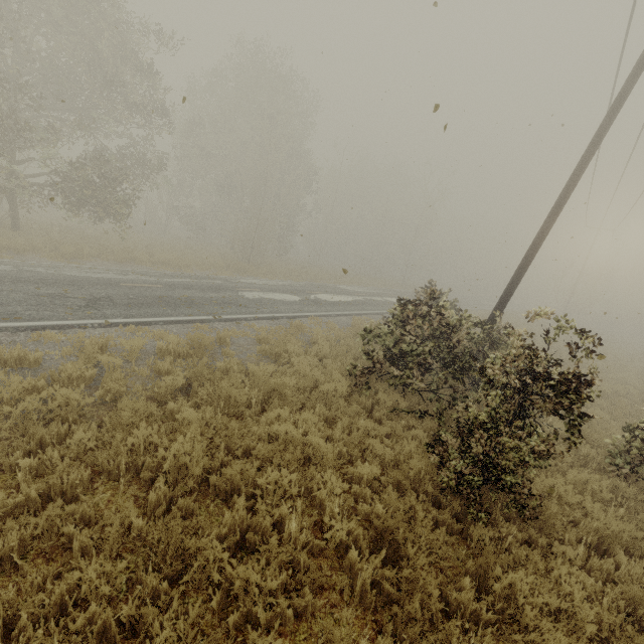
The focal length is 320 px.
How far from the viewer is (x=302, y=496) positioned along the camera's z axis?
4602 millimetres

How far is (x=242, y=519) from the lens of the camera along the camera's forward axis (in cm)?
390

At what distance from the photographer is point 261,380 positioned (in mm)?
7074

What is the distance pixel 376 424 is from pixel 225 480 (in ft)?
11.0

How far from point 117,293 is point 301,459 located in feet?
30.5

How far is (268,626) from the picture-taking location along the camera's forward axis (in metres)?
3.15

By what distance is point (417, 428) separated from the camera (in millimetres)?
6805

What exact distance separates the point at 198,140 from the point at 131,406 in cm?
3186

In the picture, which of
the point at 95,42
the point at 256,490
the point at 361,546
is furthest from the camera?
the point at 95,42

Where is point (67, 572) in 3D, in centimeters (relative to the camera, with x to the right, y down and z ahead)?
(-254, 250, 322)

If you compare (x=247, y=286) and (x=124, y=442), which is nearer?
(x=124, y=442)

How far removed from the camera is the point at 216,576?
10.2 ft

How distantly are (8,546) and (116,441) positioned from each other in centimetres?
147

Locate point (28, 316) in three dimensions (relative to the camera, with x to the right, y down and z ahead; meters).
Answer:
(-7.09, -0.13, 7.78)

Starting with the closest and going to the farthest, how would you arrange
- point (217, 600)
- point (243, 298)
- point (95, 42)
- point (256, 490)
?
point (217, 600), point (256, 490), point (243, 298), point (95, 42)

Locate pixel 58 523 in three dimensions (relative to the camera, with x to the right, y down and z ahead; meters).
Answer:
(-2.74, 2.10, 3.35)

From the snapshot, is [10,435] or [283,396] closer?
[10,435]

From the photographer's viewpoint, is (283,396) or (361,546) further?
(283,396)

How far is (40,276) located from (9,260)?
3792 millimetres

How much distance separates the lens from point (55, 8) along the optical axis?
14766 millimetres

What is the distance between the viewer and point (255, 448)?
5340 millimetres

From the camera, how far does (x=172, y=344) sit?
7609 millimetres
